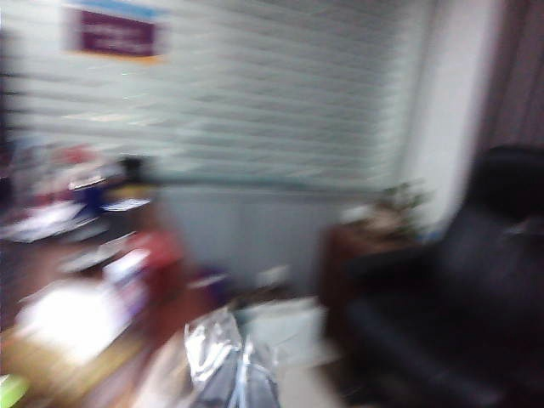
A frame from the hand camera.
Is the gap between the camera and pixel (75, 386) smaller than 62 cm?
Yes
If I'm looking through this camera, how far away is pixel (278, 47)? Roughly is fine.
161 cm
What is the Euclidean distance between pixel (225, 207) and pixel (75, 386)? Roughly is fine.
124 cm
